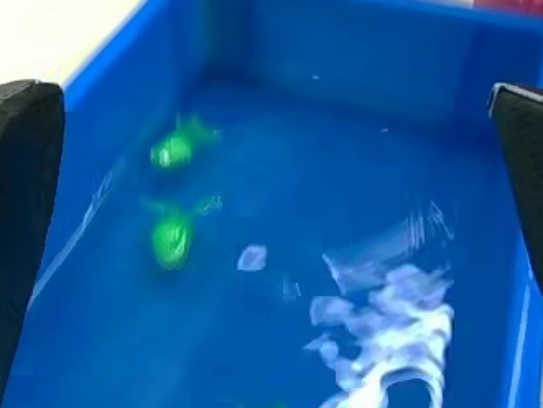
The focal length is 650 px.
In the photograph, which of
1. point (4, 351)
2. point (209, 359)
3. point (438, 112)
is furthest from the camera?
point (438, 112)

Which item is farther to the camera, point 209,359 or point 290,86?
point 290,86

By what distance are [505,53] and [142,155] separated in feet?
0.576

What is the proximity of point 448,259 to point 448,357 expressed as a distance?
4.6 cm

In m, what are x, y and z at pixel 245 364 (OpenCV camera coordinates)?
(-0.010, 0.058, 0.246)

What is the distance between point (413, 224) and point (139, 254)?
120 mm

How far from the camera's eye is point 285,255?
0.912ft

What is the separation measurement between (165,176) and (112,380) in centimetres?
10.1

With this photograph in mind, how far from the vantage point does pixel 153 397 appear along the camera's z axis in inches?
9.37

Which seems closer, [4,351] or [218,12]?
[4,351]

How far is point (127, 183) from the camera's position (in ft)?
0.977

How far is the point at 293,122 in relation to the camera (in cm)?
33.7

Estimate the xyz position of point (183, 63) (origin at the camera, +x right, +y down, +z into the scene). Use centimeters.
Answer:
(-4.6, -7.3, 33.1)

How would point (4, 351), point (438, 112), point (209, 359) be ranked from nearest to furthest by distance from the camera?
point (4, 351), point (209, 359), point (438, 112)

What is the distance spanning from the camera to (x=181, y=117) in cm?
33.4

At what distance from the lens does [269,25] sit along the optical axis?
1.081 feet

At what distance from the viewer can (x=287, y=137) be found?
33.0cm

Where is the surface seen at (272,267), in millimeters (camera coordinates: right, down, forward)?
(0, 26, 274)

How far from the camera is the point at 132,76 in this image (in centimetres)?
28.7

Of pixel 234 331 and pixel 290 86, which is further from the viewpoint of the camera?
pixel 290 86

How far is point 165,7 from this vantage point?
0.990 ft

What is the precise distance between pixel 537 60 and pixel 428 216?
87 millimetres

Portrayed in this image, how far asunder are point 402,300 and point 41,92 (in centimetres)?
20.4
